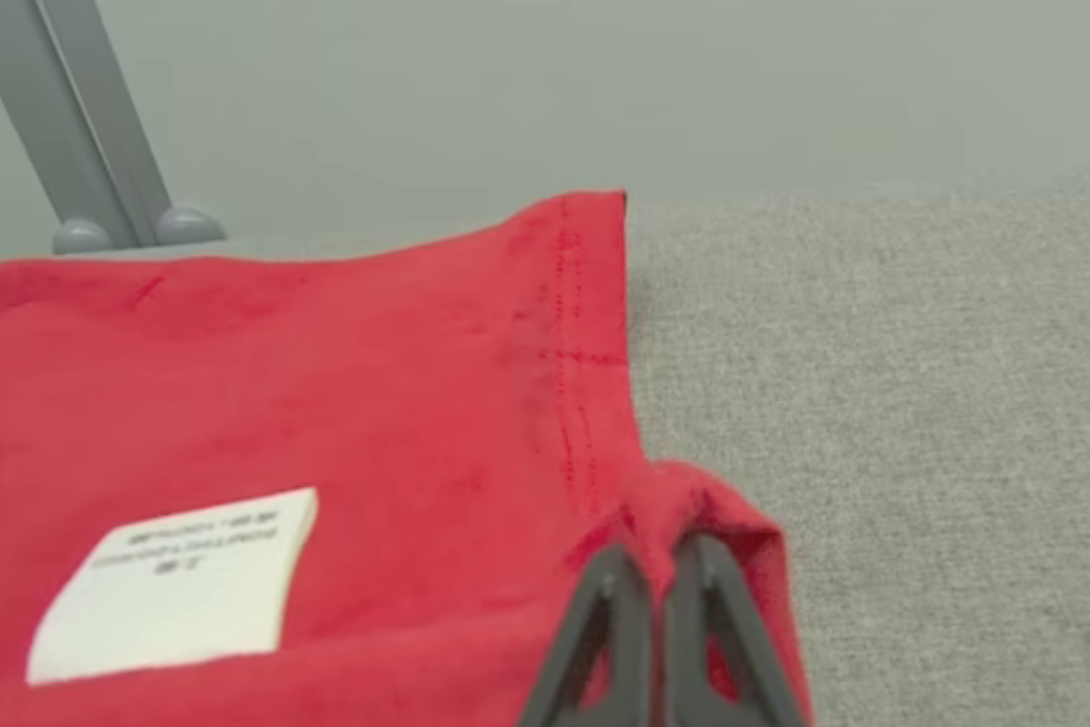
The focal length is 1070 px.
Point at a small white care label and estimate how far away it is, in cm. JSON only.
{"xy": [182, 581], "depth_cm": 19.7}
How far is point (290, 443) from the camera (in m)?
0.233
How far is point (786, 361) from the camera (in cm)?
26.3
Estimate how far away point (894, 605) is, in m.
0.198
